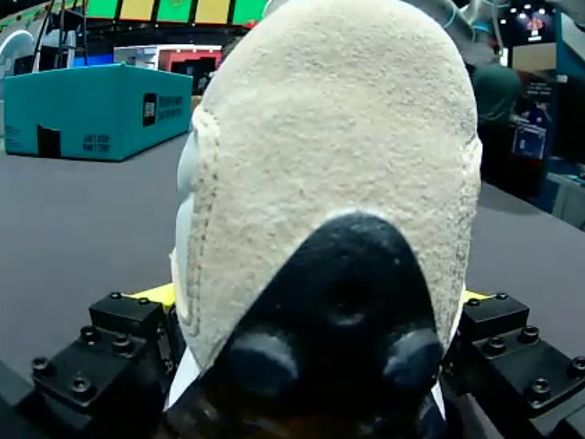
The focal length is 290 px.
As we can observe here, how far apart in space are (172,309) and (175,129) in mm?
590

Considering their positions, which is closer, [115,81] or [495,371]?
[495,371]

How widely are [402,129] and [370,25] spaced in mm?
25

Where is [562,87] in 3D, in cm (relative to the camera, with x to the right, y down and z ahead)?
(109.1, -49.2, 71.6)

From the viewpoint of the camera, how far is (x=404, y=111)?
5.3 centimetres

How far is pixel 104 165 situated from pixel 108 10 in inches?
221.05

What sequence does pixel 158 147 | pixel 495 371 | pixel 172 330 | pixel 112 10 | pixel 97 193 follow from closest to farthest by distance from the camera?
pixel 495 371 < pixel 172 330 < pixel 97 193 < pixel 158 147 < pixel 112 10

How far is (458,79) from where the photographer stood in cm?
5.4

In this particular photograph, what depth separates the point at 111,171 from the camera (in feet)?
1.074

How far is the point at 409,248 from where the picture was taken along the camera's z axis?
52 millimetres

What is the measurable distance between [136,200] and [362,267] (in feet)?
0.861

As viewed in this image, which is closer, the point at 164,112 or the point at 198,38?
the point at 164,112

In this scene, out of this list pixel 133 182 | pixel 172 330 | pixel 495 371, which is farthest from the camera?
pixel 133 182

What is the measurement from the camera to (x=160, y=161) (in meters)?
0.394

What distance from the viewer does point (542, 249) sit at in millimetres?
200

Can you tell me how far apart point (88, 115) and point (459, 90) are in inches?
17.95

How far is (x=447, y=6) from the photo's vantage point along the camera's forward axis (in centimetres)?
36.1

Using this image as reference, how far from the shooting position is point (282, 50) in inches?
2.10

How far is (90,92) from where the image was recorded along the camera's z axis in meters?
0.320

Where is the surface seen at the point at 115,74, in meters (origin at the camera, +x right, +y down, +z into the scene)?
(-0.251, -0.187, 0.315)

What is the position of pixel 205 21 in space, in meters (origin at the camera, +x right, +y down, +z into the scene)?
(-1.537, -3.187, 3.897)

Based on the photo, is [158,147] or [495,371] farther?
[158,147]

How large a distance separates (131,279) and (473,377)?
165 millimetres
